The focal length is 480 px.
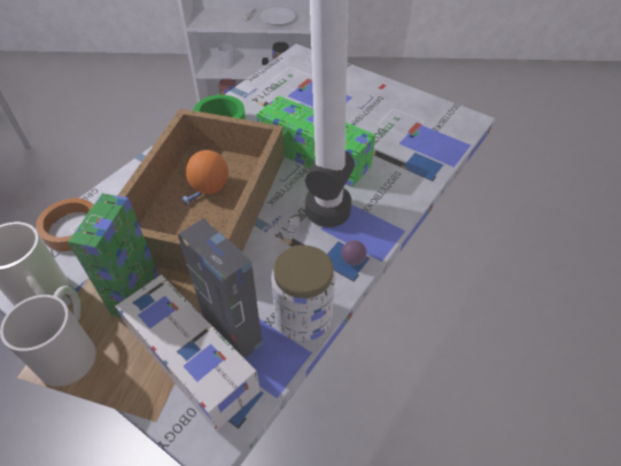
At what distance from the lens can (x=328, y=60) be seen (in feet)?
1.984

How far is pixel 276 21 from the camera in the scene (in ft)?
7.324

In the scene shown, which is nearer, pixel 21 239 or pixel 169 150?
pixel 21 239

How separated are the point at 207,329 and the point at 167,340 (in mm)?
51

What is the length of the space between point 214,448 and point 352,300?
0.282 m

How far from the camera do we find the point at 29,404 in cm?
155.6

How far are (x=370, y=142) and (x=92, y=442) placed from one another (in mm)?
1292

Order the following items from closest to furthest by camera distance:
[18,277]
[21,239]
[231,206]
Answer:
[18,277], [21,239], [231,206]

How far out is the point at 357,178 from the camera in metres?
0.880

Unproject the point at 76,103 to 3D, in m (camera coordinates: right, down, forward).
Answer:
(-1.269, -0.700, 2.625)

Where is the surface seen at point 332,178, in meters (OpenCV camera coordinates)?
(0.033, -0.082, 0.732)

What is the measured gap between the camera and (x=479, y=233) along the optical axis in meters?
2.062

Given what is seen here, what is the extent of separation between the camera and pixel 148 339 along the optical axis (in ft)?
1.988

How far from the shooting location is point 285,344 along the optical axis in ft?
2.213

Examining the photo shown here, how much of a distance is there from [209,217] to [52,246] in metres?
0.252

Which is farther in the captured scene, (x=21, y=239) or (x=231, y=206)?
(x=231, y=206)

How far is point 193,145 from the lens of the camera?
94.6 centimetres

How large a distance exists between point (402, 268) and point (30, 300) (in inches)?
59.94

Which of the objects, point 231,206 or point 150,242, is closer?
point 150,242

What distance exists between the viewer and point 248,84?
1.091 metres

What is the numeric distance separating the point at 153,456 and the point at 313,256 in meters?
1.170

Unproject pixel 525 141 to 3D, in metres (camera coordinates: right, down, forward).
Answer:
(1.085, -0.460, 2.463)

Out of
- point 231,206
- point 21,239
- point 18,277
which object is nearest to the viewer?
point 18,277
